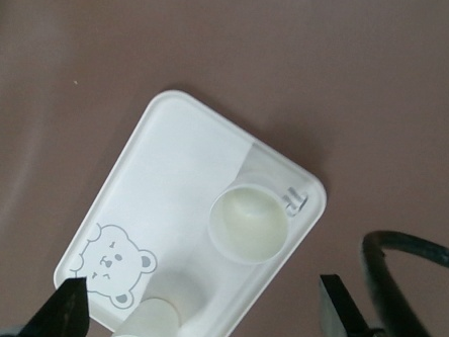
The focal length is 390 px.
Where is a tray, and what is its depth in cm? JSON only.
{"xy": [171, 158], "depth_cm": 44.1}
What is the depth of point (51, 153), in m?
0.46
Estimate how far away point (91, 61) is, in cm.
43.4
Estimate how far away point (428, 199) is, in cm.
41.4
